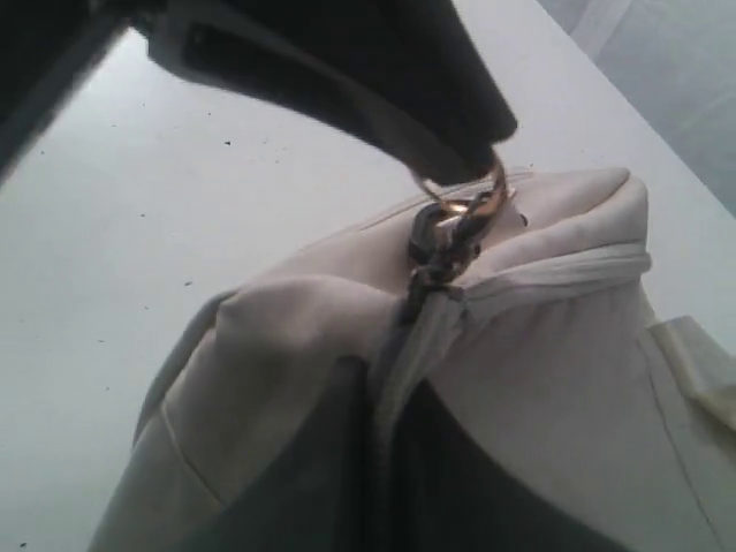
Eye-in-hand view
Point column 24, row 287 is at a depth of 12.7 in.
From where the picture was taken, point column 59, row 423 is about 11.3 in away.
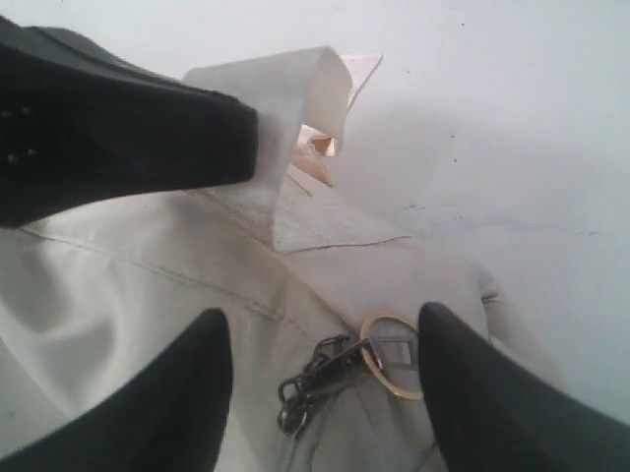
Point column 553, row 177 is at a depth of 14.4 in.
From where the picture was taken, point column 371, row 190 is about 15.0 in away.
